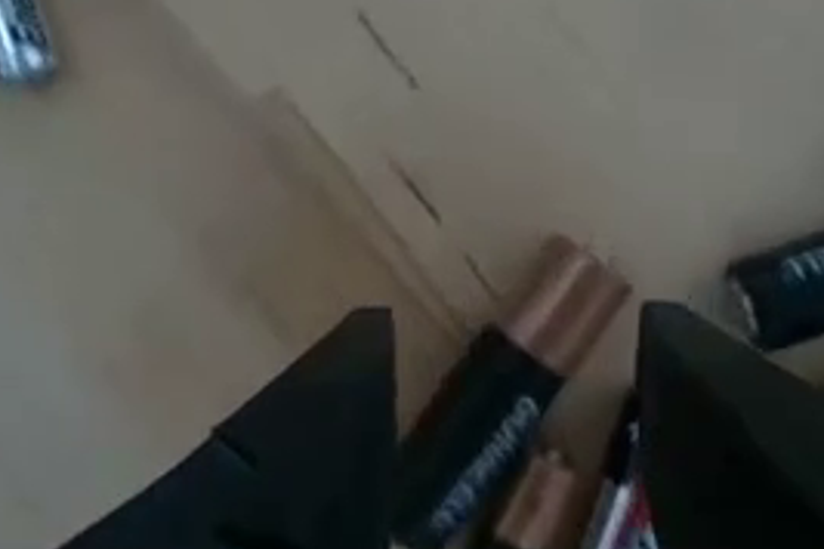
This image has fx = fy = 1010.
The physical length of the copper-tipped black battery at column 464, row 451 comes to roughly 4.9 centimetres.
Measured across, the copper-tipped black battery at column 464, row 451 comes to 1.4 centimetres.
